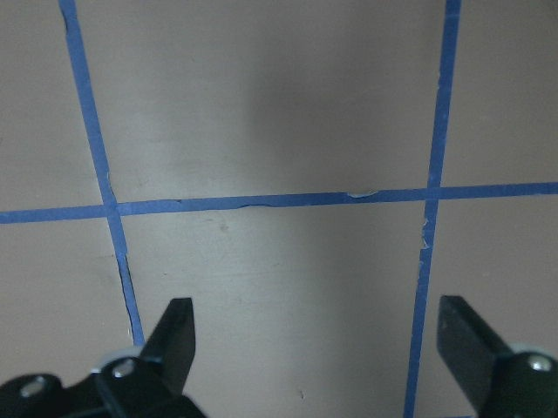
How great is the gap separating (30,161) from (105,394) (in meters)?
0.25

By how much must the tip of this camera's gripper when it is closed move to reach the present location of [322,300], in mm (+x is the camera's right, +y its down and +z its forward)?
(18, 37, 176)

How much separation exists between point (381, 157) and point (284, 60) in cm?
9.5

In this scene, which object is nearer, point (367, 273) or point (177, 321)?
point (177, 321)

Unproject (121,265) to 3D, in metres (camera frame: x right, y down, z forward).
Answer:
(-0.129, 0.045, 0.319)

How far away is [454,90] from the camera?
0.28 meters

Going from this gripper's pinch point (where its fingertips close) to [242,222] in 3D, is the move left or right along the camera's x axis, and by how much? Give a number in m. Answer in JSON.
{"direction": "left", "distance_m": 0.044}

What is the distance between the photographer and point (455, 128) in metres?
0.28

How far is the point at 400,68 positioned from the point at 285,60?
76mm

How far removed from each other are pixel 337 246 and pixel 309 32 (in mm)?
155

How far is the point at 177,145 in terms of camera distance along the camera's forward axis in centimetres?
28.5

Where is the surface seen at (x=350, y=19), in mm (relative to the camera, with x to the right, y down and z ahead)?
(41, -119, 258)

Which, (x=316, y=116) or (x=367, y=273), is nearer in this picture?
(x=316, y=116)

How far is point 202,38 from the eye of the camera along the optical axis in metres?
0.26

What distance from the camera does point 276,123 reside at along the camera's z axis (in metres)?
0.28

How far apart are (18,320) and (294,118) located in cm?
28.0

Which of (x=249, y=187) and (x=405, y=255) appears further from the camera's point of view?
(x=405, y=255)

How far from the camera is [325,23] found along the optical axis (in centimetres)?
25.8

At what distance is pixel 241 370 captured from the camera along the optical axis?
0.36m

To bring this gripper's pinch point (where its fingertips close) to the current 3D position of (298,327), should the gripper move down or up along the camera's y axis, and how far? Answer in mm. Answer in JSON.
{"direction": "down", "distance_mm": 63}

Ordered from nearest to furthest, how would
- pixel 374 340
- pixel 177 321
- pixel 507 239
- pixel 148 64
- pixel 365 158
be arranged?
pixel 177 321 < pixel 148 64 < pixel 365 158 < pixel 507 239 < pixel 374 340

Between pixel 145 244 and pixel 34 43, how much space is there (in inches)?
5.99

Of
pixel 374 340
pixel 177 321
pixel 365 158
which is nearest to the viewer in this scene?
pixel 177 321

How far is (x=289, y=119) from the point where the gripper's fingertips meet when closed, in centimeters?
15.7

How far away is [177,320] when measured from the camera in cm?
12.5

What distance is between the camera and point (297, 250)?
0.32m

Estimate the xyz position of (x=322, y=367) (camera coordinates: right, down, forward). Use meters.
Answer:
(0.032, 0.142, 0.362)
